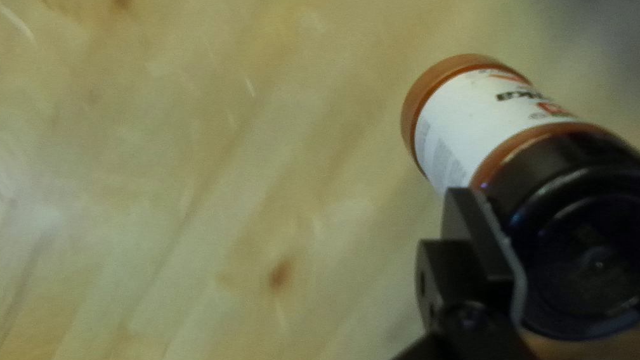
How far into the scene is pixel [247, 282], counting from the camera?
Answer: 37.9 centimeters.
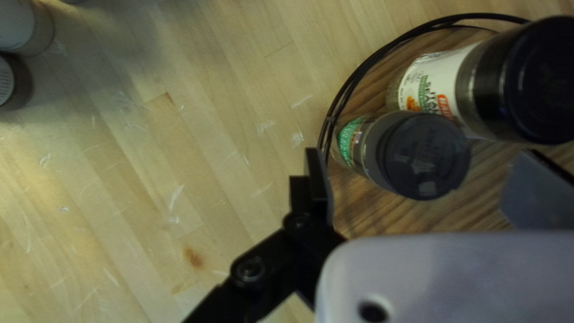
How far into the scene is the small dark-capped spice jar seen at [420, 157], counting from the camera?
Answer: 15.4 centimeters.
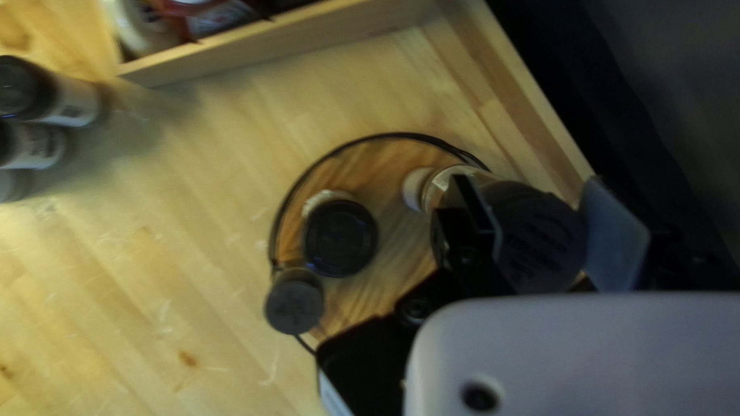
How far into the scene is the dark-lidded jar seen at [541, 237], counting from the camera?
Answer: 15.7 centimeters.
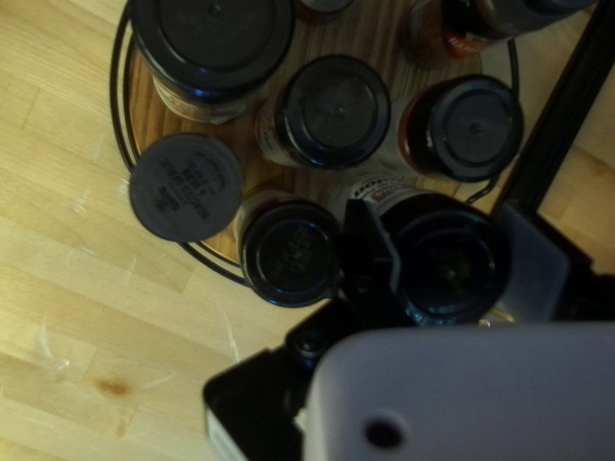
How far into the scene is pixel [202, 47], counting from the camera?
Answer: 14.1 centimeters.
